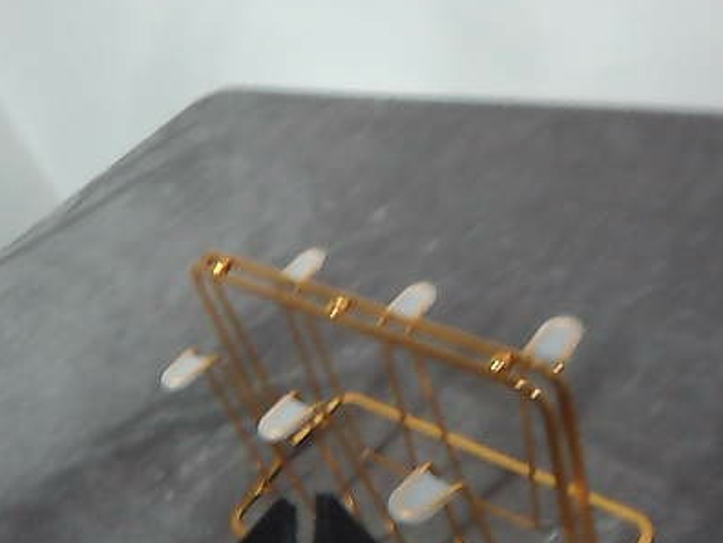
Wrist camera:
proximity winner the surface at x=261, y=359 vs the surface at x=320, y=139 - The surface at x=261, y=359
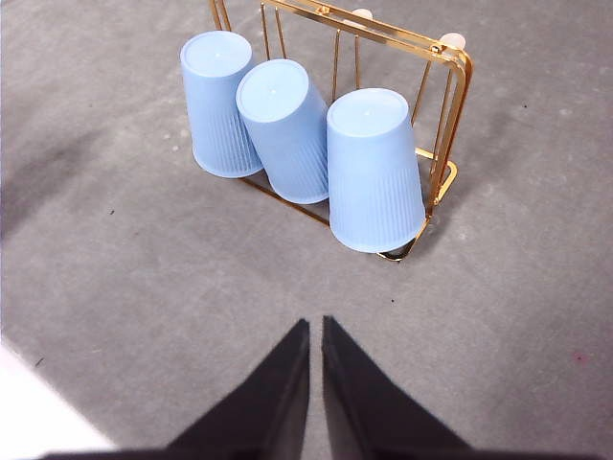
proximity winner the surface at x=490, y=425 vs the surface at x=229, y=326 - The surface at x=490, y=425
